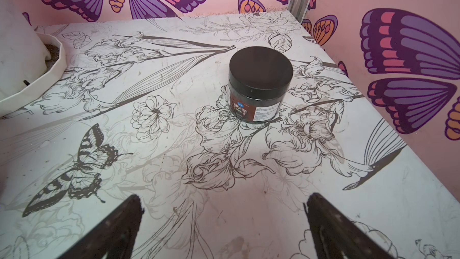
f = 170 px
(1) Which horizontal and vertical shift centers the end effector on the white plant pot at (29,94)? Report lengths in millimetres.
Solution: left 243 millimetres / up 5 millimetres
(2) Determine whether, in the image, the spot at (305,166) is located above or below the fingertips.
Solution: above
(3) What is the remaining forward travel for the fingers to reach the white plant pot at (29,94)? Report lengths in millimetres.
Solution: about 133 millimetres
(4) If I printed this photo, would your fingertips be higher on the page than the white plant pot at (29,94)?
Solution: no
